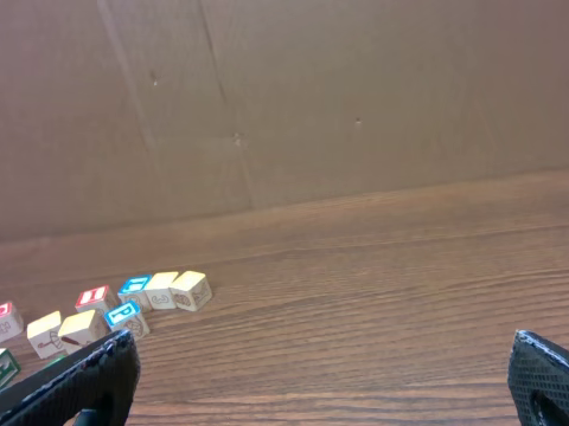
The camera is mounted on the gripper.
Input: Sweeping across the picture rightward, which of the pale cube at x=44, y=327 or the plain whitish cube at x=191, y=290 gets touched first?
Output: the pale cube
Input: When the pale cube at x=44, y=327 is spotted after the plain whitish cube at x=191, y=290 during a straight side-to-side glance across the photo, toward which side, right or left, is the glance moving?
Output: left
